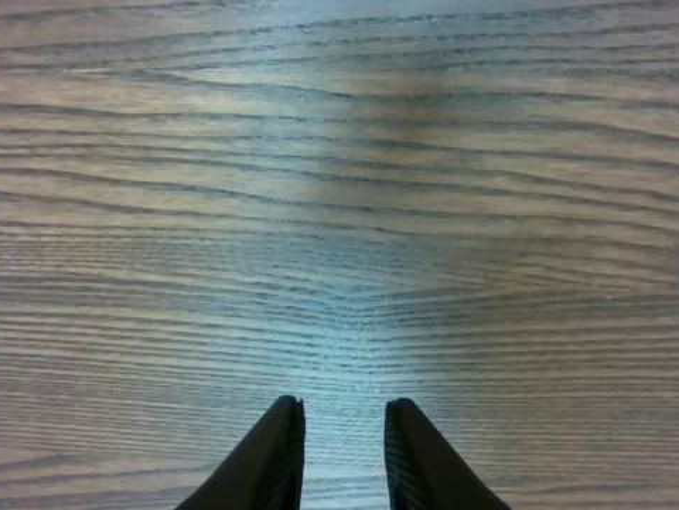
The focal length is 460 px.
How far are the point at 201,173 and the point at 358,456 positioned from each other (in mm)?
135

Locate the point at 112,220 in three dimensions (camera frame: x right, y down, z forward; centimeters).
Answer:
(-8.1, -1.2, 16.4)

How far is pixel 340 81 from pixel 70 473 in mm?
215

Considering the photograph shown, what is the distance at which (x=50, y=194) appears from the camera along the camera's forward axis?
16.2 cm

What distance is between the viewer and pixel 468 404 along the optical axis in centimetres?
18.4

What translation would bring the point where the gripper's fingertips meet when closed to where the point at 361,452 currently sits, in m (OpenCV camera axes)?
(0.009, 0.051, 0.103)

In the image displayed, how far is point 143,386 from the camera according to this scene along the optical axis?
19.2cm

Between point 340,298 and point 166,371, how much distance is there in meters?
0.080

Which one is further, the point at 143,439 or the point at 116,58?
the point at 143,439

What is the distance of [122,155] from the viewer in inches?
6.08

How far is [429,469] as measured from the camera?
6.3cm

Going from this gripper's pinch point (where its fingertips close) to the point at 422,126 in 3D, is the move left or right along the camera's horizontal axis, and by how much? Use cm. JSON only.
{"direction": "right", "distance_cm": 2.6}

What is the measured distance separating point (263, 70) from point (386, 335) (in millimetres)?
102

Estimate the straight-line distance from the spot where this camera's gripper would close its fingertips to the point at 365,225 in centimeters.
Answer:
7.8

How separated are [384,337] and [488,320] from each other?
3.9 cm

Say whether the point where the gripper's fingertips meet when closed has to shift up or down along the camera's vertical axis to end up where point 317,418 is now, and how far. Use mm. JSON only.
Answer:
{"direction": "down", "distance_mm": 34}

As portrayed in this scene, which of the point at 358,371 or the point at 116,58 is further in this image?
the point at 358,371

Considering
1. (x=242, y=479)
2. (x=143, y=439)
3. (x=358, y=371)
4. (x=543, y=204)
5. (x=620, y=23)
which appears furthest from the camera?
(x=143, y=439)

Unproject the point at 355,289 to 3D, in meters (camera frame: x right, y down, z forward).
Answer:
(0.006, 0.013, 0.168)

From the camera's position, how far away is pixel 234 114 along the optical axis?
0.481 feet

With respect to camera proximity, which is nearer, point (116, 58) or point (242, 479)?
point (242, 479)

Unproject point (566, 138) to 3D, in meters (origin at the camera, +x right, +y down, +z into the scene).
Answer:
(0.071, -0.037, 0.142)

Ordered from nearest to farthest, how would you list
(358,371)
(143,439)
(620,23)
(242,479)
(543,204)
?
(242,479), (620,23), (543,204), (358,371), (143,439)

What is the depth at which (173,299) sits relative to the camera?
0.175 m

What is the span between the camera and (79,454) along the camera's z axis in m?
0.210

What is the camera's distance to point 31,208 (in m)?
0.164
